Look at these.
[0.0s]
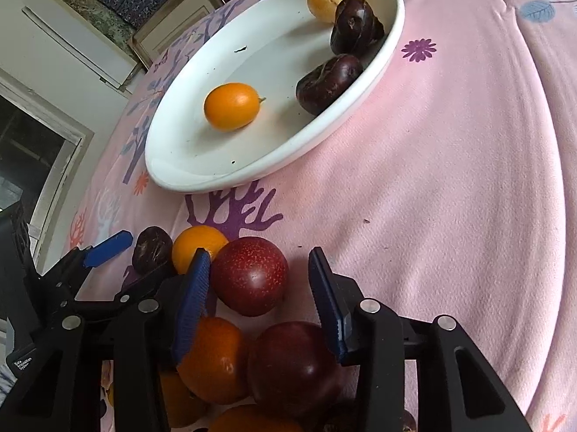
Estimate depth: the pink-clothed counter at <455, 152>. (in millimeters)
Around 101 mm

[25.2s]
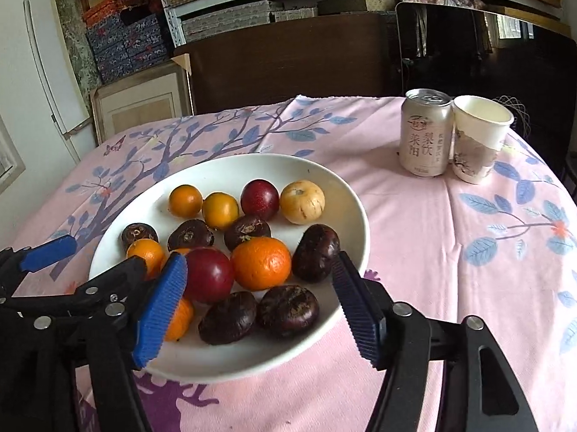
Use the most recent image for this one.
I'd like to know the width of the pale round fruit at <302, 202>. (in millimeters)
Around 41 mm

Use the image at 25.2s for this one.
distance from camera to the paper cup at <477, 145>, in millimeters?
Around 208 mm

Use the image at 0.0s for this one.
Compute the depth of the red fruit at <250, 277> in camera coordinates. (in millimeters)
Around 105 mm

